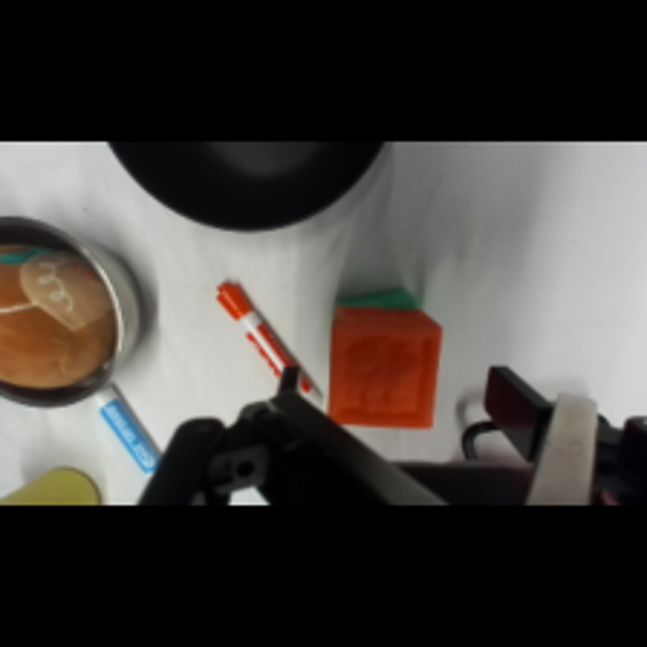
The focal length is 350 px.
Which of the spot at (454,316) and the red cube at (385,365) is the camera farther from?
The more distant is the spot at (454,316).
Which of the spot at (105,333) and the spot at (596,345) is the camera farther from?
The more distant is the spot at (596,345).
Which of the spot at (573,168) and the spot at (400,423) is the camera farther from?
The more distant is the spot at (573,168).
